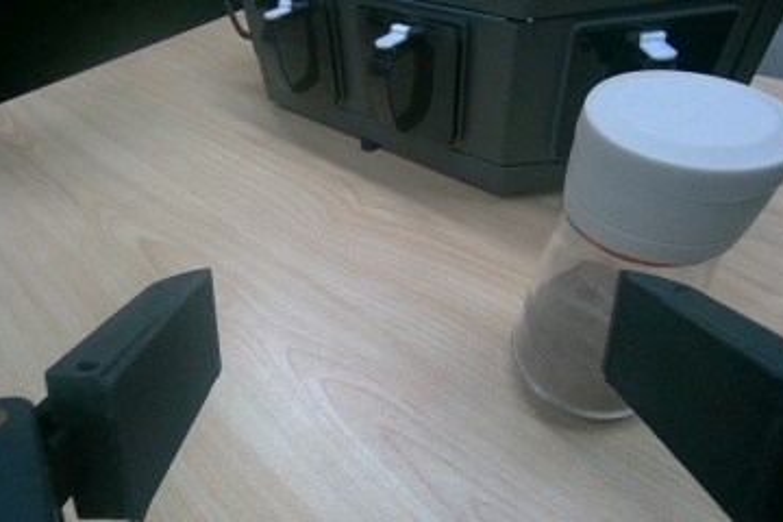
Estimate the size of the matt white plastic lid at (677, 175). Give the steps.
Actual size ≈ 6.4 cm
Edges: (649, 262), (710, 77)
Size in pixels = sqrt((710 - 649)^2 + (262 - 77)^2) = 195 px
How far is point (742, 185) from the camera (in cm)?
12.4
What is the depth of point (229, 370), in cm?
25.2
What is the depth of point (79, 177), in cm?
41.0
